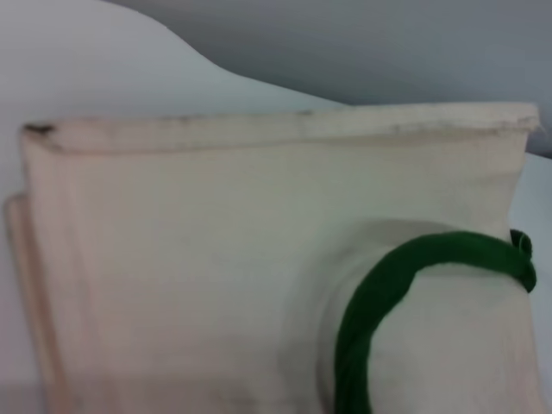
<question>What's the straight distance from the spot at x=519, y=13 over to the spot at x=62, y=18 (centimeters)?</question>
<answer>~35.1 cm</answer>
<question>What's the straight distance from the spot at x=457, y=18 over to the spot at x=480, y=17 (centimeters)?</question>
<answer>~1.8 cm</answer>
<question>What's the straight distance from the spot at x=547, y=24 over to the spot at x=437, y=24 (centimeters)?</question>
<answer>~8.9 cm</answer>
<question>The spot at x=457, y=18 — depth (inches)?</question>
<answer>~17.2 in</answer>
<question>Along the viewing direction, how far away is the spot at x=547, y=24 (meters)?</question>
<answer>~0.438 m</answer>
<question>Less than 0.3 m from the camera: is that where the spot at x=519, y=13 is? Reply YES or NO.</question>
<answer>NO</answer>
